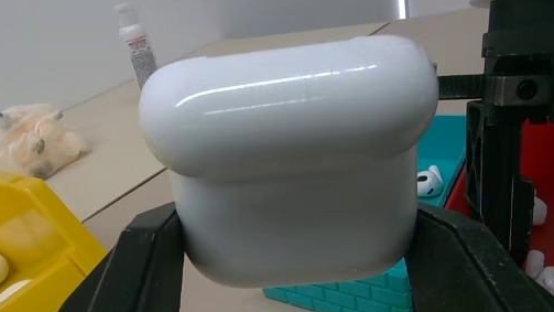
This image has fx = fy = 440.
Can you estimate how wide the case actually is? A rough figure will do. Write numbers in words. Answer: two inches
